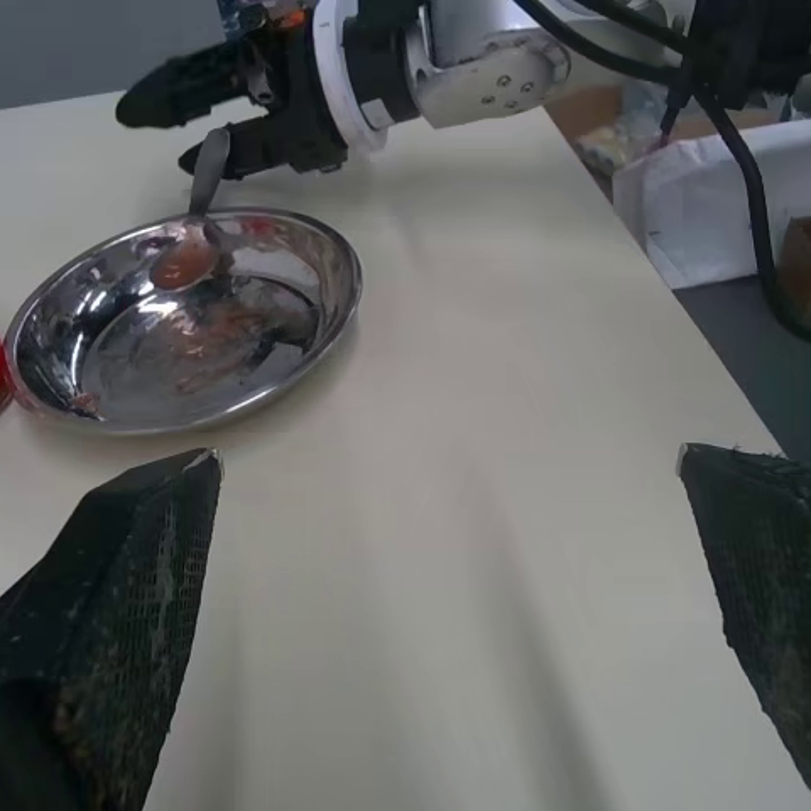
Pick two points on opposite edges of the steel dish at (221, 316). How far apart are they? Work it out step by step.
Physical size ≈ 14.1 cm
Edges: (7, 350), (358, 296)
Size in pixels = √((358 - 7)² + (350 - 296)²) = 355 px
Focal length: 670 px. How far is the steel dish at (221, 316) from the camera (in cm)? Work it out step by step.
Depth = focal length · physical size / size in pixels = 670 · 14.1 / 355 = 26.6 cm
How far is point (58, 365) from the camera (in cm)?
27.4
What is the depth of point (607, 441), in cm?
22.9
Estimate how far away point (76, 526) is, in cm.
7.1
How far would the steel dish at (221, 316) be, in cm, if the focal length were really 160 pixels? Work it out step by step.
Depth = focal length · physical size / size in pixels = 160 · 14.1 / 355 = 6.4 cm
